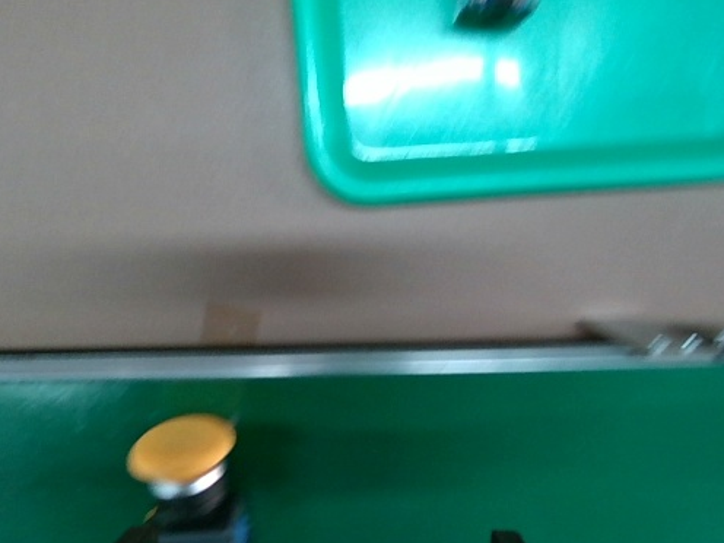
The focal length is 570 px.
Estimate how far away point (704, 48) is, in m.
0.275
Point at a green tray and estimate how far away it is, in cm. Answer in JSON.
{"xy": [624, 85], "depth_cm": 27.8}
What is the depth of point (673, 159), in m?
0.273
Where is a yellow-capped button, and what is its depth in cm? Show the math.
Position in the image: (183, 447)
Opposite edges: (132, 449), (231, 449)
Size in pixels = 231 - 132 = 99 px
Real size: about 3.9 cm
Distance = focal length * real size / size in pixels = 570 * 3.9 / 99 = 22.5 cm
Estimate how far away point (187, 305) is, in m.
0.298
